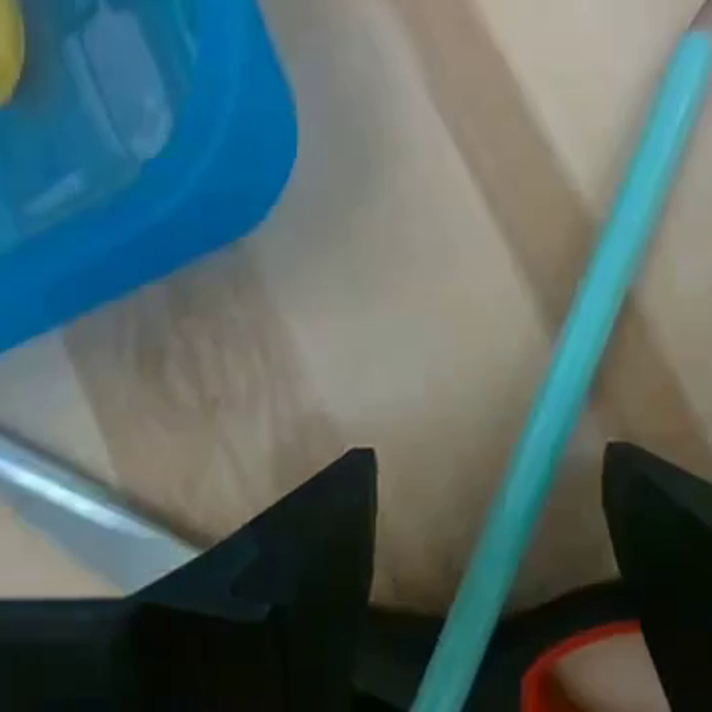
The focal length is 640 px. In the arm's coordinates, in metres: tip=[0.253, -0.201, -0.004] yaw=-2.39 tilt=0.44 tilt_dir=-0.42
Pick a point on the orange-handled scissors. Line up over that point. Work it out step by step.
Orange-handled scissors: at (584, 663)
Spot straight below the gripper: (493, 467)
Offset right in the picture ≈ 0.017 m
Offset up in the picture ≈ -0.035 m
Picture right, in the arm's axes = (cos(yaw), sin(yaw)) = (cos(-2.39), sin(-2.39)) = (-0.731, -0.683)
Picture up, in the arm's axes = (-sin(yaw), cos(yaw)) = (0.683, -0.731)
Move = offset right × picture right + offset up × picture up = 0.017 × (-0.731, -0.683) + (-0.035) × (0.683, -0.731) = (-0.036, 0.014) m
New position = tip + move = (0.253, -0.201) + (-0.036, 0.014) = (0.217, -0.187) m
Length of the move = √((-0.036)² + 0.014²) = 0.039 m
Lined up before the move (within 0.02 m)? 0.039 ≥ 0.02, so no
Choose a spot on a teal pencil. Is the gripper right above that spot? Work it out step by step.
Teal pencil: at (602, 297)
Spot straight below the gripper: (493, 467)
Offset right in the picture ≈ 0.020 m
Offset up in the picture ≈ 0.030 m
Picture right, in the arm's axes = (cos(yaw), sin(yaw)) = (cos(-2.39), sin(-2.39)) = (-0.731, -0.683)
Picture up, in the arm's axes = (-sin(yaw), cos(yaw)) = (0.683, -0.731)
Move = offset right × picture right + offset up × picture up = 0.020 × (-0.731, -0.683) + 0.030 × (0.683, -0.731) = (0.006, -0.036) m
New position = tip + move = (0.253, -0.201) + (0.006, -0.036) = (0.259, -0.237) m
Length of the move = √(0.006² + (-0.036)²) = 0.036 m
Lined up (within 0.02 m)? 0.036 ≥ 0.02, so no
